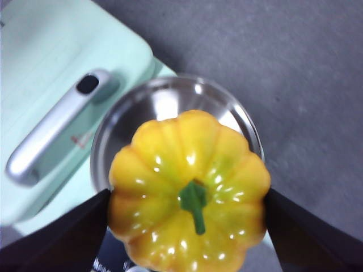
Q1. From this vantage point, how far off is the pumpkin at (189, 189)?
A1. Approximately 95 mm.

Q2. From this vantage point, how far off is point (331, 161)?
A2. Approximately 390 mm.

Q3. From this vantage point, how far off is point (295, 44)?
A3. Approximately 417 mm.

Q4. From this vantage point, how far off is point (211, 175)?
A4. Approximately 100 mm.

Q5. From this vantage point, how far off is point (165, 53)?
A5. Approximately 398 mm.

Q6. From this vantage point, how far off is point (294, 136)?
A6. Approximately 391 mm.

Q7. Range to point (152, 160)?
A7. Approximately 101 mm.

